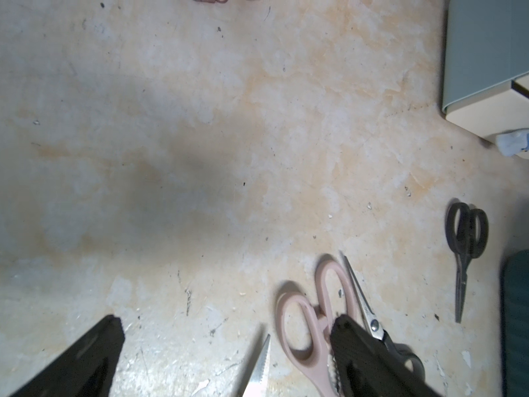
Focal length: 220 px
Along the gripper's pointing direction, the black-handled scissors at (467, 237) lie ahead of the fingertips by 13 centimetres.
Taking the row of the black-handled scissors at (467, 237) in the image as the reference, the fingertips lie below it.
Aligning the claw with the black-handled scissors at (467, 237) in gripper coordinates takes 25 centimetres right and 5 centimetres down.
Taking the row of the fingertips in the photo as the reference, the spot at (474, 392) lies below it.
